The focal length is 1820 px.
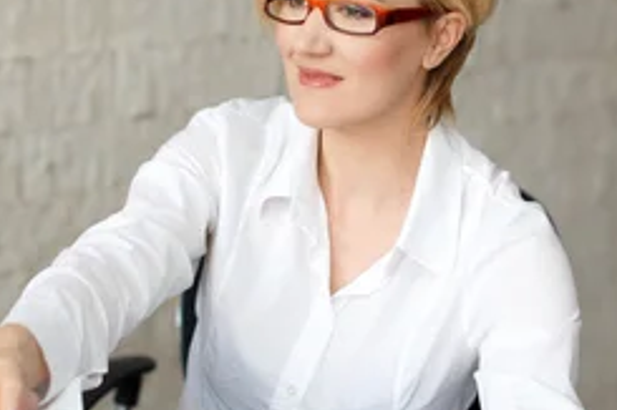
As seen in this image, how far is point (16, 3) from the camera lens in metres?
2.86

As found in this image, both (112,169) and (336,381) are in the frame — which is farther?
(112,169)

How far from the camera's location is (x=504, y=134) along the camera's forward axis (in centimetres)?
370

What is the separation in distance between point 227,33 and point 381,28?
1.17 m

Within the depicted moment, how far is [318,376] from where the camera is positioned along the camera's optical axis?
2129 millimetres

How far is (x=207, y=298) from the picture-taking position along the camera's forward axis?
7.27 ft

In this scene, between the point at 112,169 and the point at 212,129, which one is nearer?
the point at 212,129

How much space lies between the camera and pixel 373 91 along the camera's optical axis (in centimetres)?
207

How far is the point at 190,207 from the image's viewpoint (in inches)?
85.9

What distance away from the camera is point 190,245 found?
2175 millimetres

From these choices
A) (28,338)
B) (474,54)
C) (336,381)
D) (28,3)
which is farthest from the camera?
(474,54)

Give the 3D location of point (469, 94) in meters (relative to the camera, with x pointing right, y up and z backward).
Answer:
(0.32, 0.22, -3.60)

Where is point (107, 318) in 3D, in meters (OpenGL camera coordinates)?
(-0.22, -0.12, -1.95)

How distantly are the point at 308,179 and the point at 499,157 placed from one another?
159cm

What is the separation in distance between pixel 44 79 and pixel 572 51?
4.32 ft

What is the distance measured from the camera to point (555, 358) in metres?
1.92

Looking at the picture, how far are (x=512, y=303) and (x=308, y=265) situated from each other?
11.2 inches

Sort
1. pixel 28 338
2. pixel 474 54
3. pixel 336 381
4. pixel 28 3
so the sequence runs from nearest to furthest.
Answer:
1. pixel 28 338
2. pixel 336 381
3. pixel 28 3
4. pixel 474 54

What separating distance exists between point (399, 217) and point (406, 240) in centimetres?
7

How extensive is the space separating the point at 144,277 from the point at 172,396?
1228 mm

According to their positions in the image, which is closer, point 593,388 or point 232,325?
point 232,325

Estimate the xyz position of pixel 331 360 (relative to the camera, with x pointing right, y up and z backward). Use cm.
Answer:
(3, -18, -213)

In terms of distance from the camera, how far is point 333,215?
85.7 inches
